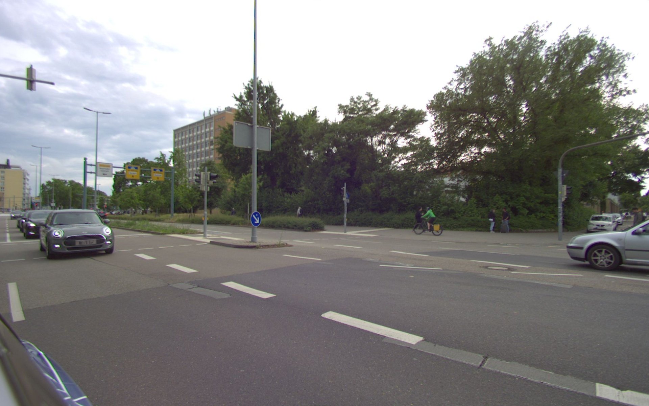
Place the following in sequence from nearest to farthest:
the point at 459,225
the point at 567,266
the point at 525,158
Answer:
the point at 567,266 < the point at 459,225 < the point at 525,158

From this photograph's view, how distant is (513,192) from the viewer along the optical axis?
26.3 m

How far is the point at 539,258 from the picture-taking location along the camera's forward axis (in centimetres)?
1106

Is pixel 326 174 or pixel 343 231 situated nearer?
pixel 343 231

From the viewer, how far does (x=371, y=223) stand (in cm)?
2919

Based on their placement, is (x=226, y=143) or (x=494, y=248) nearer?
(x=494, y=248)

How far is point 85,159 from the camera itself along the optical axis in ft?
136

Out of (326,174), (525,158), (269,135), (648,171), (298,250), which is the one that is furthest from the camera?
(648,171)

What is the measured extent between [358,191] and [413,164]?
810 cm

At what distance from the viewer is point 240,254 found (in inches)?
422

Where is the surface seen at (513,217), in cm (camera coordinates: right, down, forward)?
(1508, 120, 2622)

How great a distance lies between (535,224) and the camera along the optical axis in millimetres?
25735

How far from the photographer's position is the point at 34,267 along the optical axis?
8.73 meters

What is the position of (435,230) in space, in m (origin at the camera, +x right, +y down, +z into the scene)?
(8.81, 2.10, 25.59)

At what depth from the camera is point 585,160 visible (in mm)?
30082

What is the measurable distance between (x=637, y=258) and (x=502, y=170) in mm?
24497

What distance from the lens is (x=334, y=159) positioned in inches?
1343

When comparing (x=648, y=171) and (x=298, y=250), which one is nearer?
(x=298, y=250)

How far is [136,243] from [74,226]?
13.7 ft

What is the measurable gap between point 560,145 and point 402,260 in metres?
22.2

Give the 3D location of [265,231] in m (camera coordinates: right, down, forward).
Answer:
(-4.32, 2.32, 26.77)

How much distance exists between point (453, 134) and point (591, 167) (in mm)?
20880

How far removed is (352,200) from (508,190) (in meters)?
13.1
